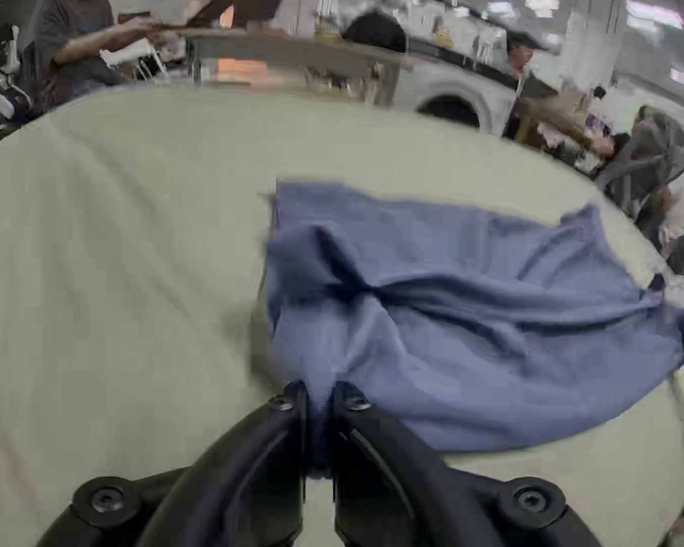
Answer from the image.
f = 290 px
distance from camera to the spot at pixel (379,96) ... 1.123 m
range to the spot at pixel (227,38) ... 0.727 m
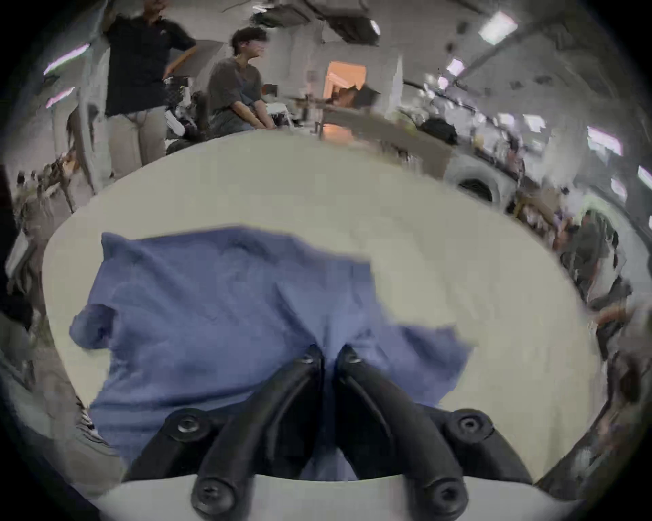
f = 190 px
distance from camera to the spot at pixel (479,225) ... 0.526 m
range to the spot at pixel (243,145) ... 0.555 m
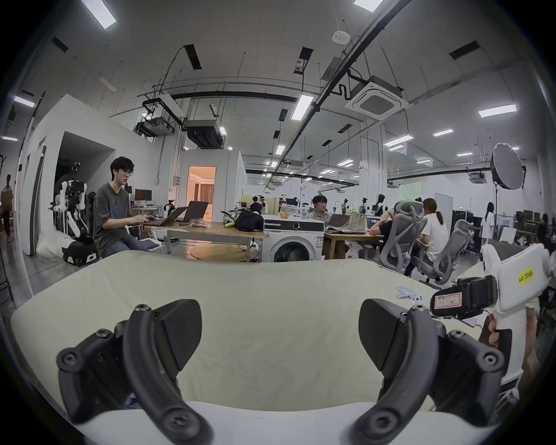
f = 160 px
distance from camera to the spot at pixel (344,209) ... 6.468 m
range to the spot at pixel (206,150) ... 5.754 m
